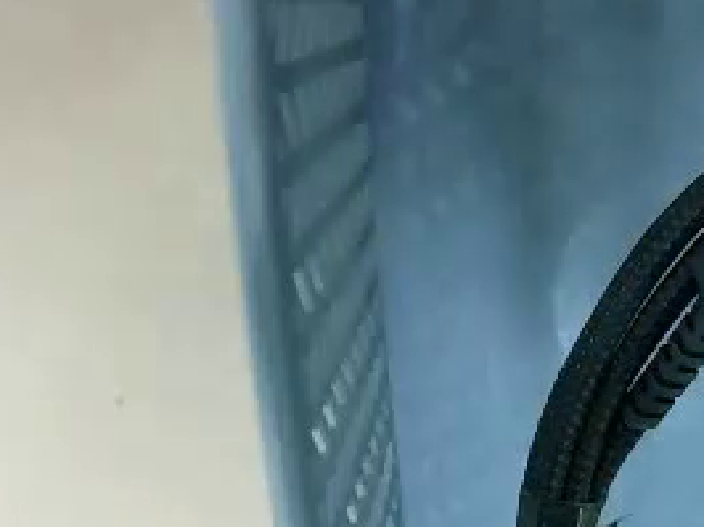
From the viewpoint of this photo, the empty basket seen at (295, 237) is 7.6 inches away.
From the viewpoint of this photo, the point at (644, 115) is 11.0 inches away.
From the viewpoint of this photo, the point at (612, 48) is 10.8 inches away.
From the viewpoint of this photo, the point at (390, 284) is 11.9 inches away.
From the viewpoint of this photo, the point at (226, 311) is 12.6 inches away.
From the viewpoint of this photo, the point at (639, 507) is 12.6 inches away.
